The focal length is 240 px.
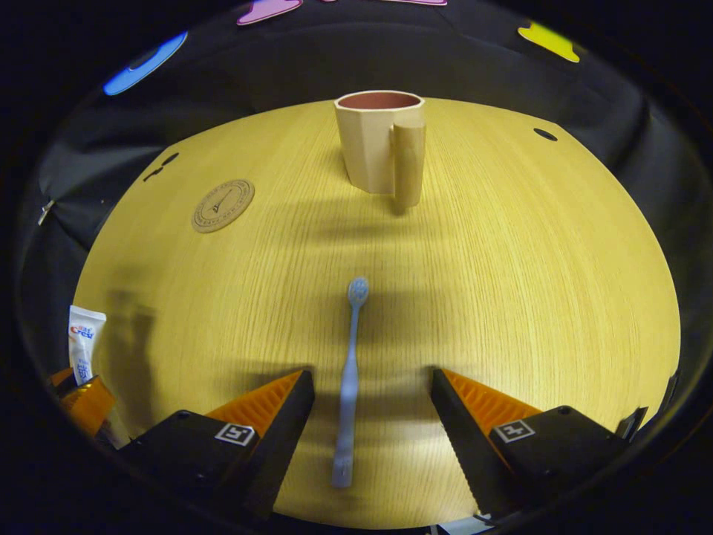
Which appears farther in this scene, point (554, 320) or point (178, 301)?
point (178, 301)

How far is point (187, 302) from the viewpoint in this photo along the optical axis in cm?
18.8

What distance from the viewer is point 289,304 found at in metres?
0.178

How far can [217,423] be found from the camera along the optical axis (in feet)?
0.215

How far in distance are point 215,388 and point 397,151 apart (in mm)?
246

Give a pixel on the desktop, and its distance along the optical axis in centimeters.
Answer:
(523, 282), 16.3 centimeters

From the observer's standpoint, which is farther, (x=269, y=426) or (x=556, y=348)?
(x=556, y=348)

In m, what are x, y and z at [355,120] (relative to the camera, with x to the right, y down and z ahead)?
(-0.003, -0.131, 0.155)

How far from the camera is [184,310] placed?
0.604 feet

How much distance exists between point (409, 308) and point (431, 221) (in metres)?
0.092

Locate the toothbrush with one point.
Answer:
(349, 379)

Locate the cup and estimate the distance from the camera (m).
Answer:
(379,141), 0.170 m

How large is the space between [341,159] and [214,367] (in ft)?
0.925

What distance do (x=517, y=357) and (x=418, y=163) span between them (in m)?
0.174

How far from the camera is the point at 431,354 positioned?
0.147 metres

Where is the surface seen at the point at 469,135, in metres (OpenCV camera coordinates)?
(0.166, -0.227, 0.278)

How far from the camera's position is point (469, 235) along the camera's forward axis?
0.191 m

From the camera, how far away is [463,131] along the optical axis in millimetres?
286

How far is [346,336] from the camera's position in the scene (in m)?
0.161
